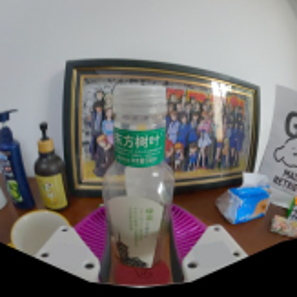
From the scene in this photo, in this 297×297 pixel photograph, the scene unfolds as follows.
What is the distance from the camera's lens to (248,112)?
0.446 m

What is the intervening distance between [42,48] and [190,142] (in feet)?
1.666

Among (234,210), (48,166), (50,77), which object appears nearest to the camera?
(48,166)

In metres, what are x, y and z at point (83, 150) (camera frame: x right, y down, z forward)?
(-0.157, 0.005, 0.361)

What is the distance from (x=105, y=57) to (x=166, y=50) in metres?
0.177

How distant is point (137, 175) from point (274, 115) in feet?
1.522

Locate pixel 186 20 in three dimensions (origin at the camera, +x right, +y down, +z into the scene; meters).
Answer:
(0.128, -0.401, 0.370)

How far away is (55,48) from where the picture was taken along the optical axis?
0.322m

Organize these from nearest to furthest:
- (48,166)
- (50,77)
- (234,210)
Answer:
(48,166), (234,210), (50,77)

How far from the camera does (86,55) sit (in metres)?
0.352

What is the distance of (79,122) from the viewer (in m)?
0.346

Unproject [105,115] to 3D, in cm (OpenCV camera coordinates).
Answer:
(-10.3, -7.7, 36.0)

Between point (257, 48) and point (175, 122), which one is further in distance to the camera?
point (257, 48)

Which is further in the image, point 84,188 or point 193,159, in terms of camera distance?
point 193,159

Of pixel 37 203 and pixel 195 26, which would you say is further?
pixel 195 26

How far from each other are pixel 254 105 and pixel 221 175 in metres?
0.266

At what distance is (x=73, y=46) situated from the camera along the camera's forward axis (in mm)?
334

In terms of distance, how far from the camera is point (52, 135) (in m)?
0.396

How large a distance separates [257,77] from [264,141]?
281 millimetres

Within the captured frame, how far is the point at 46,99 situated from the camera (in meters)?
0.363

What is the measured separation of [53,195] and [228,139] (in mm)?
491

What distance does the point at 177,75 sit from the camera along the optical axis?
0.370 m

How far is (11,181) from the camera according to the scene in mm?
242
